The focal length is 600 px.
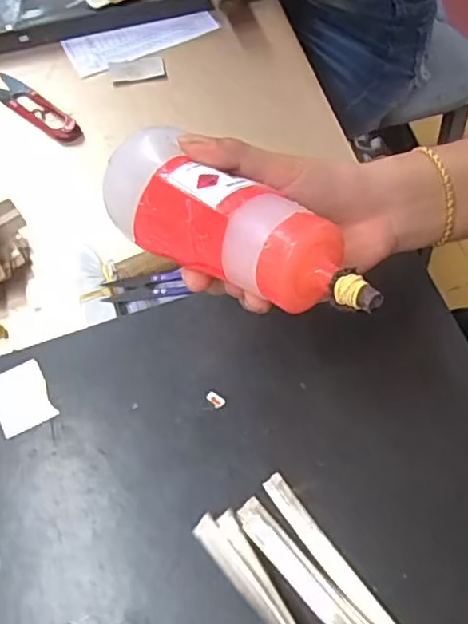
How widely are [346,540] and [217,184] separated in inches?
7.87

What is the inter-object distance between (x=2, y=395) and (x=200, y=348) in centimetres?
12.2

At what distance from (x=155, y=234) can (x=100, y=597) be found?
0.19 m

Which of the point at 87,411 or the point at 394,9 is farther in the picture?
the point at 394,9

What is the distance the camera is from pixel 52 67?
57.5 centimetres

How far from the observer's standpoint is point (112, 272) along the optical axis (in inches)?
17.01

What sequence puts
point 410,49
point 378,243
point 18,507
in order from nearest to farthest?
point 378,243 < point 18,507 < point 410,49

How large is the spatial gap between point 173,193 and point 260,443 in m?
0.16

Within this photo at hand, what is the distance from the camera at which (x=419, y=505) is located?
1.091ft

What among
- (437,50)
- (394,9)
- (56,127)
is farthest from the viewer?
(437,50)

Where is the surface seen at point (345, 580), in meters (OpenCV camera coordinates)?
(0.059, 0.137, 0.321)

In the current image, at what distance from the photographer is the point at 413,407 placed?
358mm

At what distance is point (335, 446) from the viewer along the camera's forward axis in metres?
0.35

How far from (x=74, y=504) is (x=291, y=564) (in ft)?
0.41

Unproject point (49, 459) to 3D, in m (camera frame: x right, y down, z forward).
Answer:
(-0.105, 0.083, 0.375)

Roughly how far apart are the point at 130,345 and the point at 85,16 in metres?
0.35

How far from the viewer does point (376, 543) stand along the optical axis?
32.8cm

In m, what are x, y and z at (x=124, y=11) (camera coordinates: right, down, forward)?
(-0.105, -0.291, 0.572)

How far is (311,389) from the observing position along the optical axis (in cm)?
37.2

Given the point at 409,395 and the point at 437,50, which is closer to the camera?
the point at 409,395

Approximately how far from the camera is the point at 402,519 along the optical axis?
0.33 meters

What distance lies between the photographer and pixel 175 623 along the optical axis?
12.84 inches

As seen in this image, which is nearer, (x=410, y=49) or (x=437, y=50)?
(x=410, y=49)
